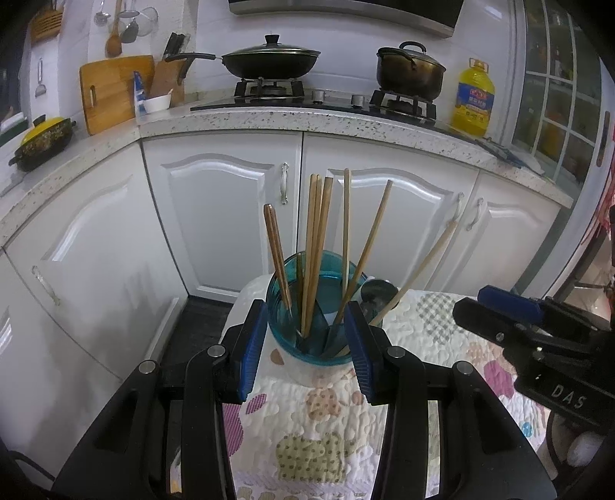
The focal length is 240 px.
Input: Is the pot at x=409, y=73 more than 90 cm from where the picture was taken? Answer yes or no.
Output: no
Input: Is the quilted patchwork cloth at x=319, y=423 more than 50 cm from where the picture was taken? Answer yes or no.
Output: no
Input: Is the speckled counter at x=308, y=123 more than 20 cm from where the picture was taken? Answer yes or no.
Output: yes
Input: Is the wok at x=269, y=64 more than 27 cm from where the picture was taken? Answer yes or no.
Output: yes
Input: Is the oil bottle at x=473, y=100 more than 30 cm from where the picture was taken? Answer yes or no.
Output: yes
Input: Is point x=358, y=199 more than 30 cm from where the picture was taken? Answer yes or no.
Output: yes
